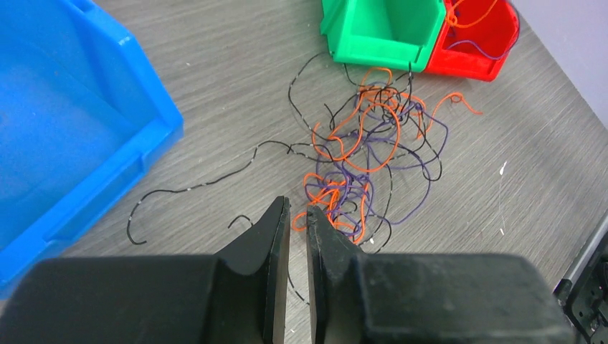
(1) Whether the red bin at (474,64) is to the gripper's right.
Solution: yes
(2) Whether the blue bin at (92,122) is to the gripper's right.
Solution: no
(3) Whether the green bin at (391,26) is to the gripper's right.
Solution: yes
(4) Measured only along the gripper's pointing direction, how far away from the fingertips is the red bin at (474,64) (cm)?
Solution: about 27.6 centimeters
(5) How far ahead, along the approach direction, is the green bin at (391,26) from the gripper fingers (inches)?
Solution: about 13.1 inches
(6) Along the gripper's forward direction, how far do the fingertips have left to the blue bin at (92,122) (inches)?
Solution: about 4.6 inches
